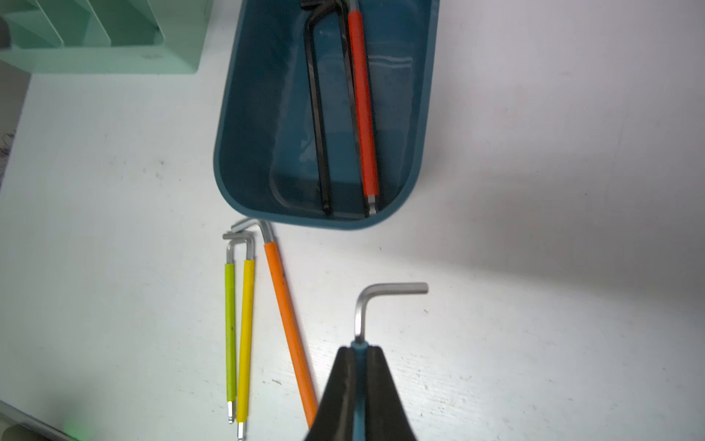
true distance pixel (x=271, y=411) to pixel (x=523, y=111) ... 34.1 cm
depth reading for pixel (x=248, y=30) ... 22.2 cm
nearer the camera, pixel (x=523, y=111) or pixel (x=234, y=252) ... pixel (x=523, y=111)
